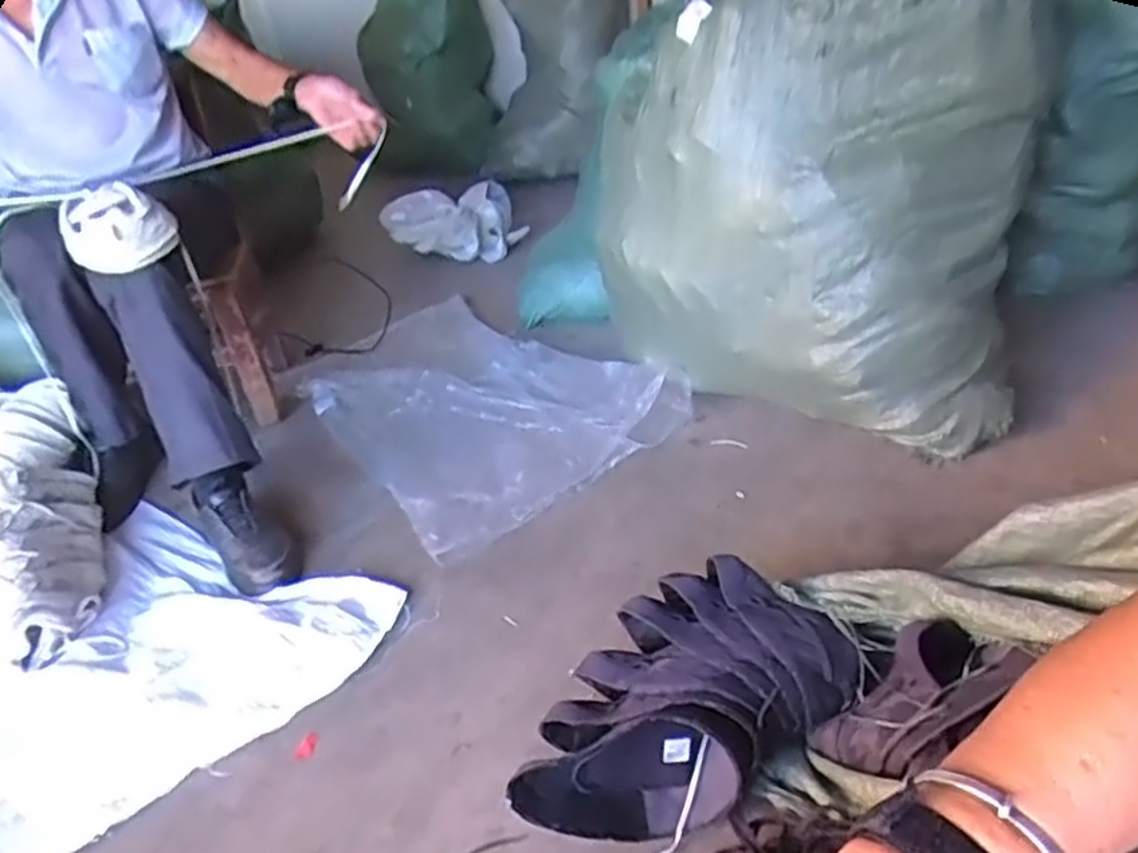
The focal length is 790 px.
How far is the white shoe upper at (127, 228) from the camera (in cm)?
114.6
